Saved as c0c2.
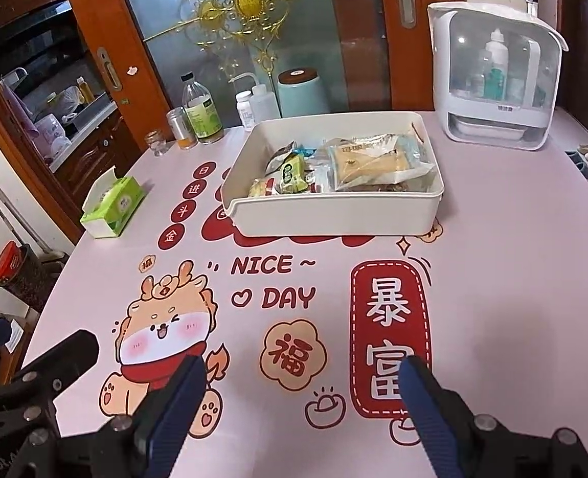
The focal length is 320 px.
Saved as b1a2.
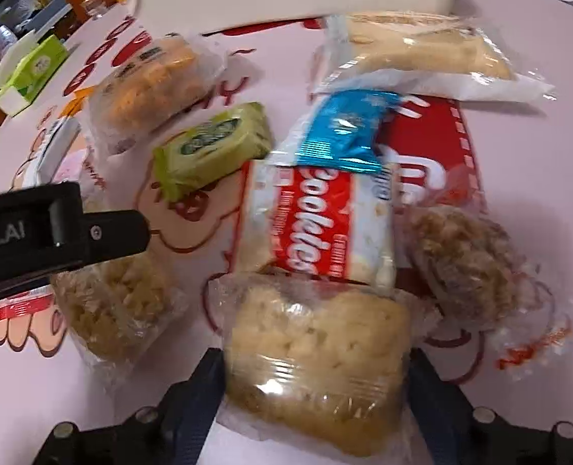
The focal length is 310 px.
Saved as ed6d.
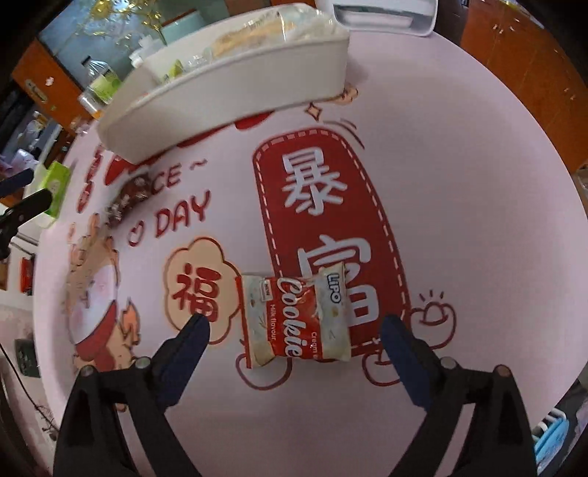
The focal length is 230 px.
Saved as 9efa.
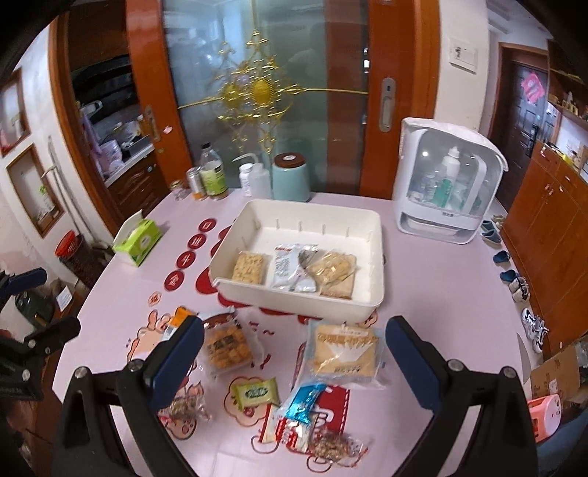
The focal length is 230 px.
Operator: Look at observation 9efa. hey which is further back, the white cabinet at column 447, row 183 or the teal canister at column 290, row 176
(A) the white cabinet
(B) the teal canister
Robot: B
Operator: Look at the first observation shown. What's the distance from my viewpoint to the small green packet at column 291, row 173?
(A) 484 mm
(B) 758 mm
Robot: A
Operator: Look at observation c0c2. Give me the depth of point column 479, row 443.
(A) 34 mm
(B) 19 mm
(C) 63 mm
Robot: C
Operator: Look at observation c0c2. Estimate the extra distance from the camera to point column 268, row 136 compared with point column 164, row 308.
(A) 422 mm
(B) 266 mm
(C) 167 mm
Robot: C
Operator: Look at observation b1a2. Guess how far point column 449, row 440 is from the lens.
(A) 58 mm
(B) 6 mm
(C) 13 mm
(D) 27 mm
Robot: A
